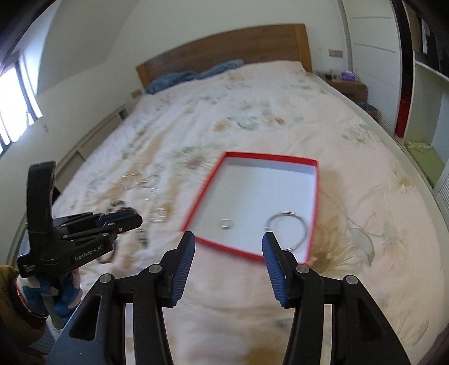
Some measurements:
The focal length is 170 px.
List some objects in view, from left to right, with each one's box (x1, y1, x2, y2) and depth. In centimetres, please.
1. silver ring: [137, 174, 161, 188]; 47.3 cm
2. silver ring: [145, 188, 159, 202]; 42.9 cm
3. blue pillow: [146, 70, 198, 95]; 125.8 cm
4. silver ring: [149, 208, 167, 223]; 37.2 cm
5. white box with red rim: [182, 152, 319, 263]; 32.2 cm
6. blue pillow: [197, 59, 244, 79]; 116.5 cm
7. silver ring: [219, 219, 233, 230]; 31.1 cm
8. silver ring: [265, 212, 308, 251]; 28.6 cm
9. wooden nightstand: [325, 79, 368, 102]; 106.9 cm
10. purple tissue pack: [340, 71, 356, 81]; 108.8 cm

